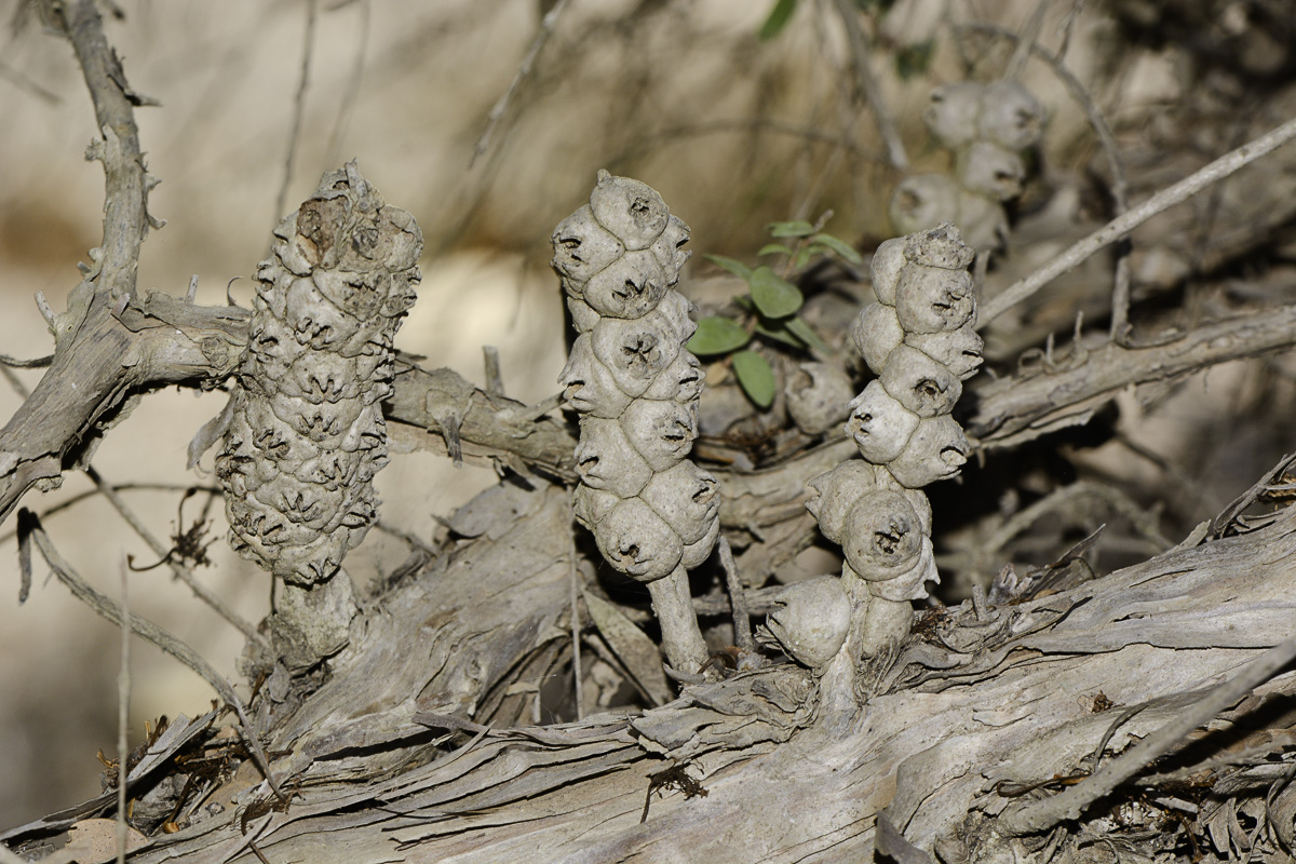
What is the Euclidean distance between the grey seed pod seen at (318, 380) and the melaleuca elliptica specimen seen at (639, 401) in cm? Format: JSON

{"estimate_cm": 3.8}

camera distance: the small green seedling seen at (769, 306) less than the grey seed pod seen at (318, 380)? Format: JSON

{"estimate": false}

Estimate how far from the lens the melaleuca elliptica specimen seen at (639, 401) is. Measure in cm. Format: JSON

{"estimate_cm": 15.0}

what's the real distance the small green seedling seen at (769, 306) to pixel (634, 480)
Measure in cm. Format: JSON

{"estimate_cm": 5.7}

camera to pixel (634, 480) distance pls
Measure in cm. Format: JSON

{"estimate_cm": 15.1}

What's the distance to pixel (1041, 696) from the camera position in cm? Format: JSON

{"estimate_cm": 15.9}

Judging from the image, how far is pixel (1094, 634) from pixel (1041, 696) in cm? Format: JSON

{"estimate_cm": 1.0}

